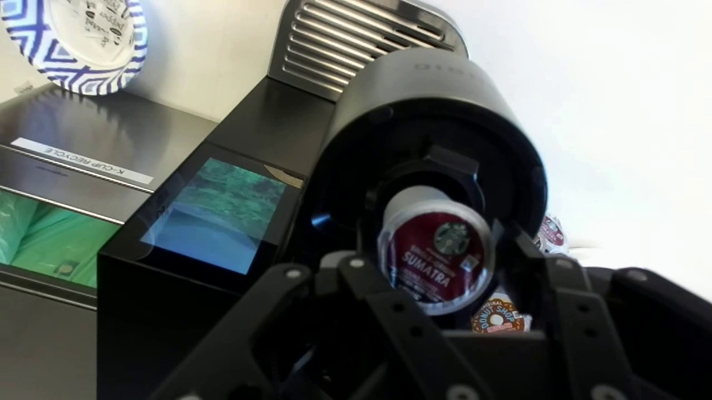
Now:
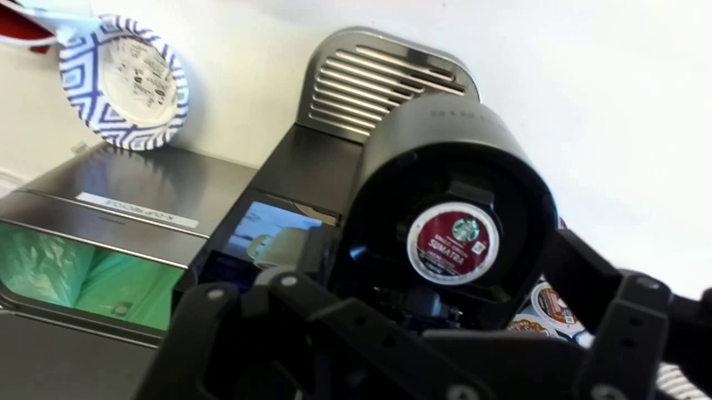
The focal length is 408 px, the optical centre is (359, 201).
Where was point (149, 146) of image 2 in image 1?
[102, 92]
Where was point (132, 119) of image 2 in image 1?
[84, 60]
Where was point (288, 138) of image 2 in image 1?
[258, 92]
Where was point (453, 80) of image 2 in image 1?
[441, 39]
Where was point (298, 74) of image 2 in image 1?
[272, 21]
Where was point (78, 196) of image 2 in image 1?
[13, 142]
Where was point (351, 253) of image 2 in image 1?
[313, 221]
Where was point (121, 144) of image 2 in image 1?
[70, 87]
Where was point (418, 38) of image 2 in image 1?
out of view
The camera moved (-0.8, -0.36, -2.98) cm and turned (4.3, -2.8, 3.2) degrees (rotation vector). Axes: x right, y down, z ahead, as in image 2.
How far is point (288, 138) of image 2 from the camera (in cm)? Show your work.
Same point in image 1: (258, 92)
Lens distortion: small
Corrected for the turn = (258, 92) rotated by (-4.3, 2.8, -3.2) degrees = (275, 130)
Parallax in x = 275 - 288 = -13 px
Pixels from centre = 275 - 359 = -84 px
Depth = (focal length × move right - pixels from centre × move ahead) / parallax = (408 × (-0.8) - (-84) × (-2.98)) / (-13) = (-326.4 - 250.32) / (-13) = -576.72 / (-13) = 44.4 cm
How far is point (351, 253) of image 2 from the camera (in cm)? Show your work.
Same point in image 1: (313, 221)
Lens distortion: small
Corrected for the turn = (313, 221) rotated by (-4.3, 2.8, -3.2) degrees = (335, 254)
Parallax in x = 335 - 351 = -16 px
Pixels from centre = 335 - 359 = -24 px
Depth = (focal length × move right - pixels from centre × move ahead) / parallax = (408 × (-0.8) - (-24) × (-2.98)) / (-16) = (-326.4 - 71.52) / (-16) = -397.92 / (-16) = 24.9 cm
